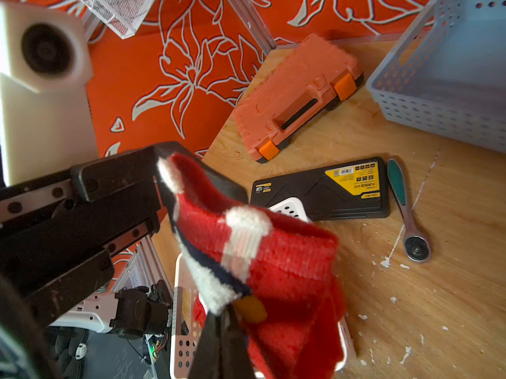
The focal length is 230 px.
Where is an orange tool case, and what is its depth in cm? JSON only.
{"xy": [318, 76], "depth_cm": 47.6}
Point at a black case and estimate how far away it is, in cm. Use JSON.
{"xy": [328, 201], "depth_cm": 38.9}
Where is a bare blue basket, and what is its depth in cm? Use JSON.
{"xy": [472, 88], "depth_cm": 33.4}
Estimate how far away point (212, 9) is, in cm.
67.1
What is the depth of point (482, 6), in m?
0.352
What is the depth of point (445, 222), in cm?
29.8
